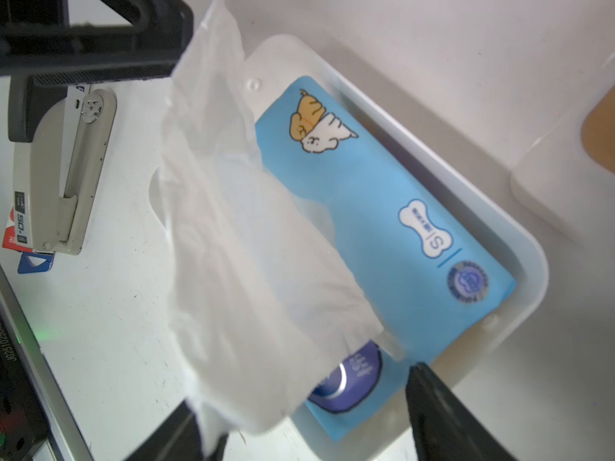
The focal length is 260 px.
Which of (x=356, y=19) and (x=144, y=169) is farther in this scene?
(x=144, y=169)

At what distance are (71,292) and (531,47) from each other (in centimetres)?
40.7

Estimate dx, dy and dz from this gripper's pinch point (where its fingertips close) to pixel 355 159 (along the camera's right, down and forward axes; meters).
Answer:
(0.019, -0.081, 0.025)

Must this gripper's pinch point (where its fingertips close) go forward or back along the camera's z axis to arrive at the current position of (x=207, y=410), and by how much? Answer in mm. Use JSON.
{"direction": "back", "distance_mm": 30}

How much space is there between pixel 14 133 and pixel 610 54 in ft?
1.375

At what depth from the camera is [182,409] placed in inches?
2.84

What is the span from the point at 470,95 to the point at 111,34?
0.189m

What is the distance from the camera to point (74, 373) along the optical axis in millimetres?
235

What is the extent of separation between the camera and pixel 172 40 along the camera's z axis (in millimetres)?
87

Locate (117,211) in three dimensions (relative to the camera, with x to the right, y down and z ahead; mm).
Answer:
(-175, -16, 244)

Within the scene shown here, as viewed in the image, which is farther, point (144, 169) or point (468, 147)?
point (144, 169)

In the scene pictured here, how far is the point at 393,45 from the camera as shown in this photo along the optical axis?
0.185 meters

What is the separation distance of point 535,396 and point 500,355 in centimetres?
2.4

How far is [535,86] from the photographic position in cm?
15.5

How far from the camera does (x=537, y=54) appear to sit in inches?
6.19

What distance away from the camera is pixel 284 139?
13.2 centimetres

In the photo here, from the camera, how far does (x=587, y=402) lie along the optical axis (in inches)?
5.11

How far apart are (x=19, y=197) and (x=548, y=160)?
38.7 centimetres

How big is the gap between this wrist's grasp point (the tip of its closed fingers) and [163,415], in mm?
178

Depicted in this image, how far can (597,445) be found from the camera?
127mm

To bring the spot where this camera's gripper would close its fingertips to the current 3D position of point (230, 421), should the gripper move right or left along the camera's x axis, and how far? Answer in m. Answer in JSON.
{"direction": "left", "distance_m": 0.023}

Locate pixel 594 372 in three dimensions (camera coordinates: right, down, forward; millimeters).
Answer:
(150, 69, 131)

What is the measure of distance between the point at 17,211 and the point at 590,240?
40.7cm

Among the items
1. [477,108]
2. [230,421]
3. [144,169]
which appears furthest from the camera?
[144,169]

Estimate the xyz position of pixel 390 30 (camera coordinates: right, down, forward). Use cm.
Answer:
(6.1, -13.7, 18.7)

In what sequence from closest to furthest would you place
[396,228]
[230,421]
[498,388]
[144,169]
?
[230,421]
[396,228]
[498,388]
[144,169]
